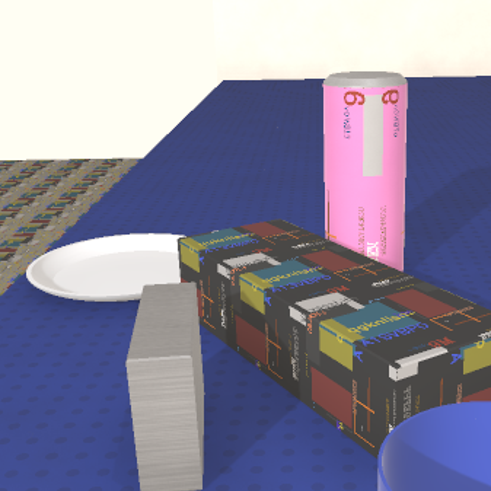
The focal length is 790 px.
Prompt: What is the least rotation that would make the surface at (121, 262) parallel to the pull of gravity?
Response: Roughly 90 degrees

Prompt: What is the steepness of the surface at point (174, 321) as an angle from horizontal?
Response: Roughly 0 degrees

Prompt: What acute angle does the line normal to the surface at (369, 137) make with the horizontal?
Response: Roughly 0 degrees

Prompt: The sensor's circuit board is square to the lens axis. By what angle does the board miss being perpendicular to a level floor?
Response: Roughly 18 degrees

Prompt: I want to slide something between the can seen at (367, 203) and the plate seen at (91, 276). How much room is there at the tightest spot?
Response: Roughly 7.2 cm

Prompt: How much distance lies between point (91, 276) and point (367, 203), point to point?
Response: Roughly 19.9 cm

